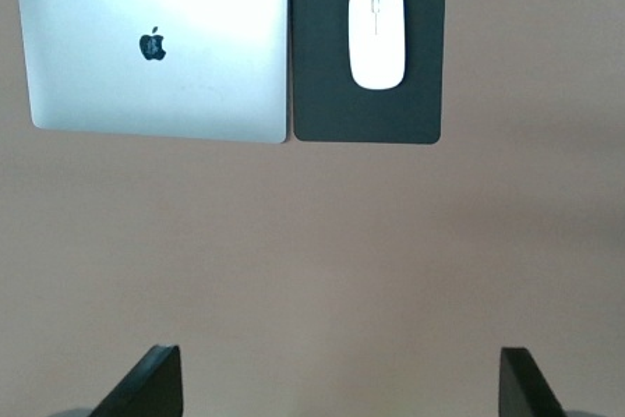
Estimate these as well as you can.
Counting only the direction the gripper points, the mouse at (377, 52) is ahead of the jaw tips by 42.2 centimetres.
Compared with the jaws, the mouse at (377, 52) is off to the right.
